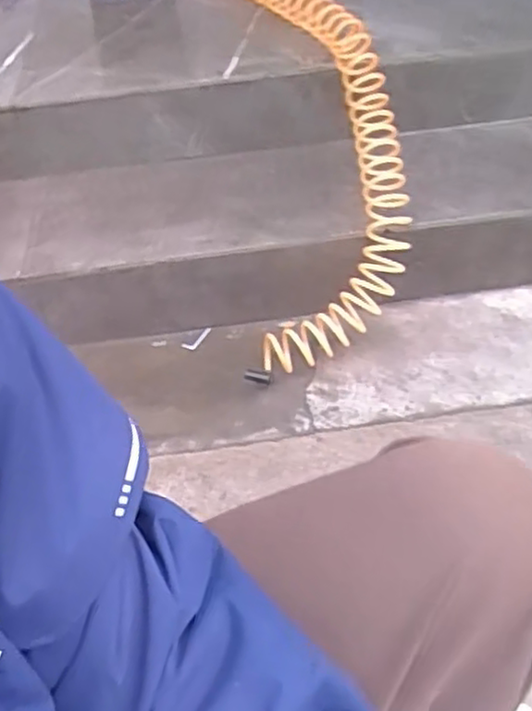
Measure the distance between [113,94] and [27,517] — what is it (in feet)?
4.014

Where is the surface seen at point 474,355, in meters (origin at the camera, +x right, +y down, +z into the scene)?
(0.331, 0.000, 1.140)

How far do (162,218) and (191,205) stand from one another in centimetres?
5.8

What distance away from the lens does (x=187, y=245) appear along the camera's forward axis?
1.189 metres

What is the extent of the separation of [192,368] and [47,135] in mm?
586

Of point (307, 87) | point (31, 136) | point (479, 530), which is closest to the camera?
point (479, 530)

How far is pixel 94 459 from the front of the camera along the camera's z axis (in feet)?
0.986

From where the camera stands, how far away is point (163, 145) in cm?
135.6

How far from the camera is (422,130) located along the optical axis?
4.408 ft

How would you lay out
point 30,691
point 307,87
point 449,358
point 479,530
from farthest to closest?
1. point 307,87
2. point 449,358
3. point 479,530
4. point 30,691

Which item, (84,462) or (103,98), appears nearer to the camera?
(84,462)

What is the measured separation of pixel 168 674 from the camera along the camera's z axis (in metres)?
0.331

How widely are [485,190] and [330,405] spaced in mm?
513

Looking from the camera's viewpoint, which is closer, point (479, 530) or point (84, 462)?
point (84, 462)

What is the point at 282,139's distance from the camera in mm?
1349

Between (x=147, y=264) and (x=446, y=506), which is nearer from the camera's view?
(x=446, y=506)

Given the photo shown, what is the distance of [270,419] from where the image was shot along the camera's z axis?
42.69 inches

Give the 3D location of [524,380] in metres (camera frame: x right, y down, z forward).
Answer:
(0.393, 0.037, 1.094)

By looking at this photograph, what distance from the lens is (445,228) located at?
1.164 m

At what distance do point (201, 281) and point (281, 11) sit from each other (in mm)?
685

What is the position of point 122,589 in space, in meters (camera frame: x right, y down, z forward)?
(-0.063, 0.103, 0.315)

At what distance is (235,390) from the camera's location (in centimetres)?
116.4

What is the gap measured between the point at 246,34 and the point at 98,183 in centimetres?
48.7
